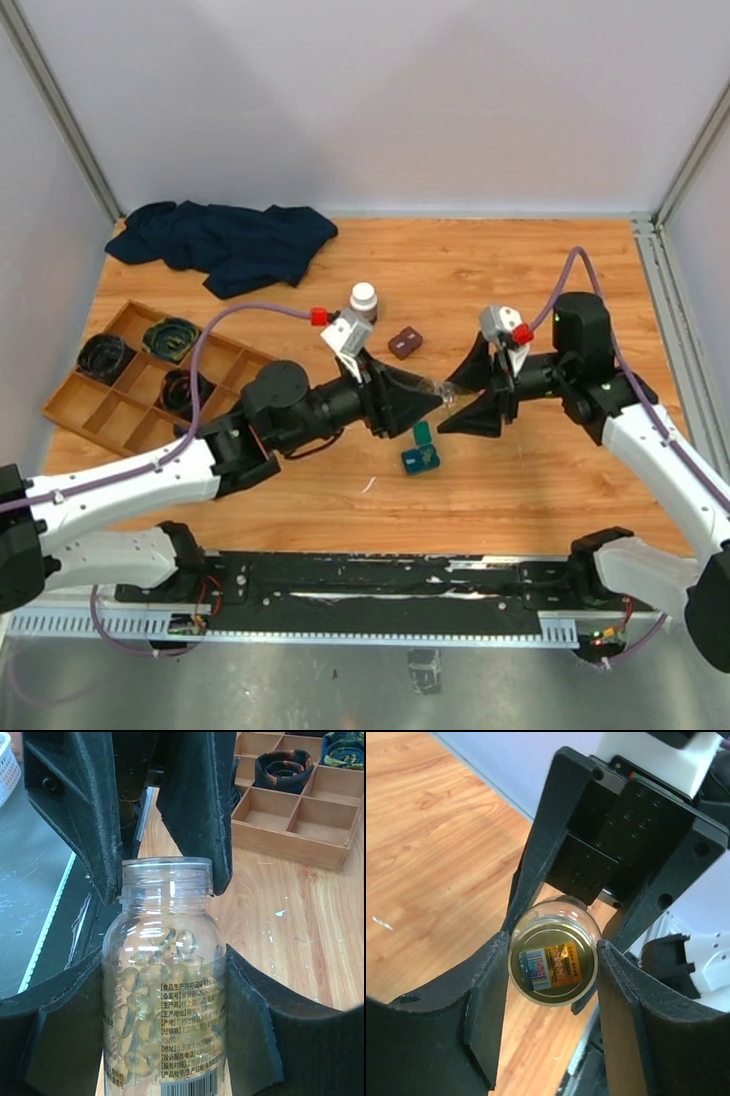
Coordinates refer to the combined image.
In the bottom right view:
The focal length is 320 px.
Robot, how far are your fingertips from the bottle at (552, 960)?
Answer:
1.4 cm
